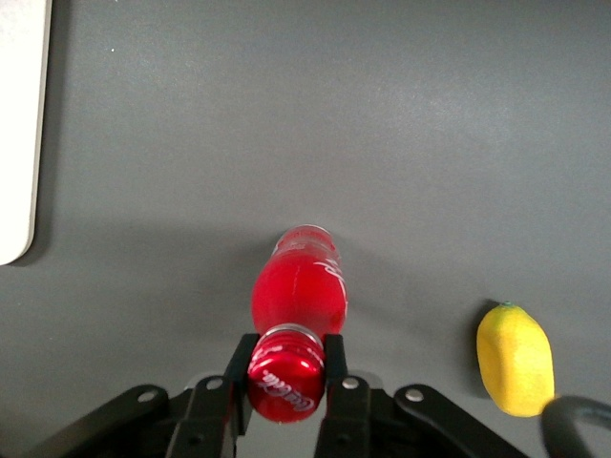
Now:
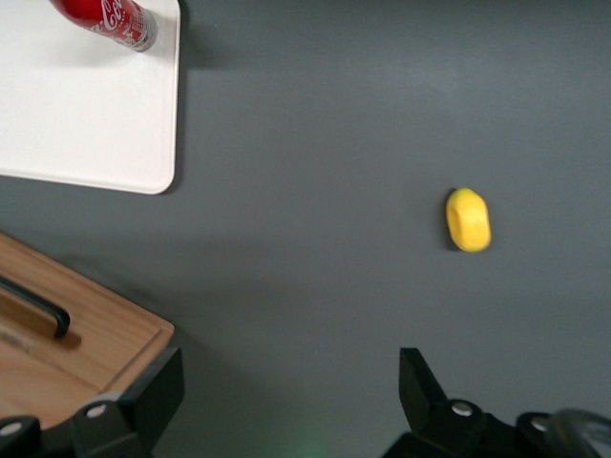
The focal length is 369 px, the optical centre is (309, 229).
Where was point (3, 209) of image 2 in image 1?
out of view
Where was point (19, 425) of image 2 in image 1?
on the gripper
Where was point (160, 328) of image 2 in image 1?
out of view
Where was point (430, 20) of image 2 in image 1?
[474, 25]
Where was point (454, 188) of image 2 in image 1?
[494, 302]
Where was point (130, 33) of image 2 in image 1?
out of view
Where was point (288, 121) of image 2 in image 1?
[226, 168]
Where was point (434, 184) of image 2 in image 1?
[460, 291]
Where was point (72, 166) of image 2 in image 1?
out of view
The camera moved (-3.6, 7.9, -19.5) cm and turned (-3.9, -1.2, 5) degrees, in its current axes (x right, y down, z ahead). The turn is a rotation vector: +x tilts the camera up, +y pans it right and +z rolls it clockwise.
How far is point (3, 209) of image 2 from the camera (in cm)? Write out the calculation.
In image 1: out of view, so can't triangulate
Depth by eye ≈ 51.9 cm
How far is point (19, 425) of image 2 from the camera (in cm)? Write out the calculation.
In image 1: it moves with the camera, so can't triangulate
Depth by eye ≈ 9.2 cm
